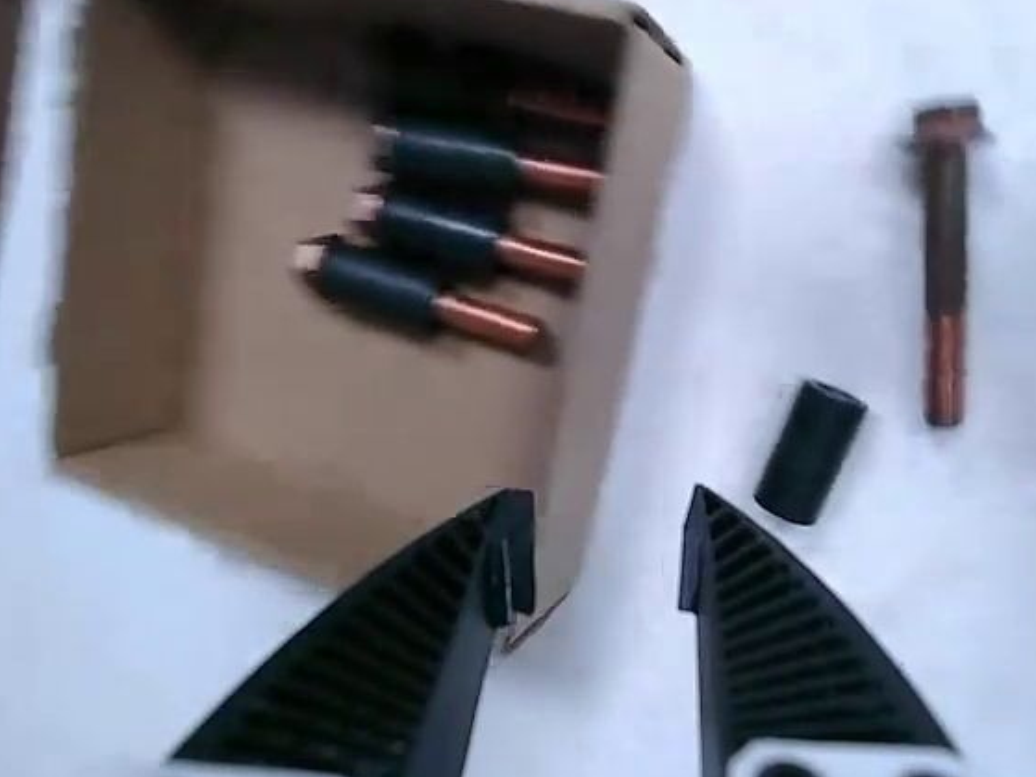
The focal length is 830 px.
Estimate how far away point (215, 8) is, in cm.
24.8
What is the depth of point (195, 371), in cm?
28.4
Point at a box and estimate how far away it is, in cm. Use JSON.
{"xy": [121, 251], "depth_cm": 24.9}
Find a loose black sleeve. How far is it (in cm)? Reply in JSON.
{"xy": [808, 453], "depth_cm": 21.0}
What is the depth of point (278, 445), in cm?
27.8
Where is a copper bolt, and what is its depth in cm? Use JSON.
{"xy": [944, 262], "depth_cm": 19.9}
